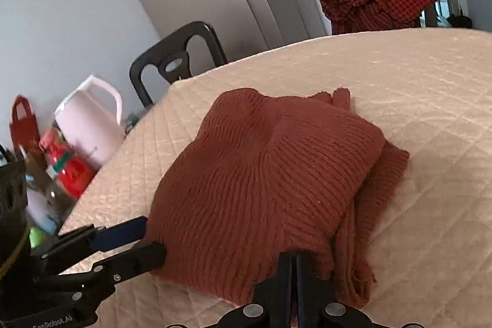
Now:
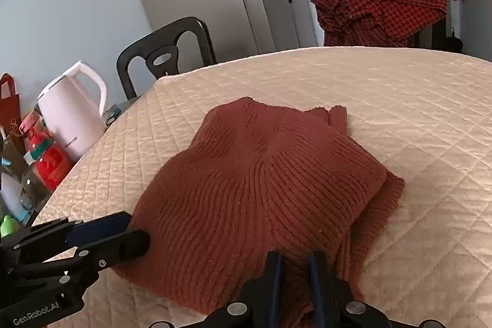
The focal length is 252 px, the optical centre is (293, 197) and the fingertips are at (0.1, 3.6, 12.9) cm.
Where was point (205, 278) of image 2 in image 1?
[218, 264]
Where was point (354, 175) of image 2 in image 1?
[353, 152]
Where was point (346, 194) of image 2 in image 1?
[347, 168]
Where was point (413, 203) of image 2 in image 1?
[420, 174]
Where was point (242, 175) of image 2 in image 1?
[248, 163]
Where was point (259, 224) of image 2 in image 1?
[263, 206]
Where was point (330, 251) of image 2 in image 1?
[332, 225]
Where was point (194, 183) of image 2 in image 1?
[203, 177]
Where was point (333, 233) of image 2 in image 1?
[334, 206]
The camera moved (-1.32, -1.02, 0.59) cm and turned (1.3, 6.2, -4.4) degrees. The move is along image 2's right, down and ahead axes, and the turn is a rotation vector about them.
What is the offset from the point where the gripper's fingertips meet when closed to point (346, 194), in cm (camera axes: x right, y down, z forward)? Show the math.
In image 1: (347, 168)
Lens distortion: small
Corrected for the turn = (347, 168) rotated by (-1.3, -6.2, 4.4) degrees = (321, 177)
Shift in x = 321 - 346 = -25 px
Pixels from centre = 321 - 293 = 28 px
Depth = (focal length * move right - pixels from centre * move ahead) / shift = (252 * (-1.32) - 28 * 0.59) / (-25) = (-332.64 - 16.52) / (-25) = -349.16 / (-25) = 14.0 cm
Right of the camera = (x - centre x) * depth / focal length = (346 - 293) * 14.0 / 252 = 2.9 cm
Down from the camera = (y - centre y) * depth / focal length = (194 - 197) * 14.0 / 252 = -0.2 cm
From the fingertips = (right, down, depth) - fingertips = (2.9, -0.2, 14.0) - (0.1, 3.6, 12.9) = (2.8, -3.8, 1.1) cm
Between the fingers? no
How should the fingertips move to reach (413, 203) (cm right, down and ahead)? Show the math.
In image 1: (420, 174)
Lens distortion: large, but it mostly cancels out here
Corrected for the turn = (420, 174) rotated by (-1.3, -6.2, 4.4) degrees = (388, 189)
Shift in x = 388 - 413 = -25 px
Pixels from centre = 388 - 293 = 95 px
Depth = (focal length * move right - pixels from centre * move ahead) / shift = (252 * (-1.32) - 95 * 0.59) / (-25) = (-332.64 - 56.05) / (-25) = -388.69 / (-25) = 15.5 cm
Right of the camera: about 8.0 cm
Down from the camera: about 0.4 cm
From the fingertips = (right, down, depth) - fingertips = (8.0, 0.4, 15.5) - (0.1, 3.6, 12.9) = (7.9, -3.2, 2.6) cm
Between the fingers? no
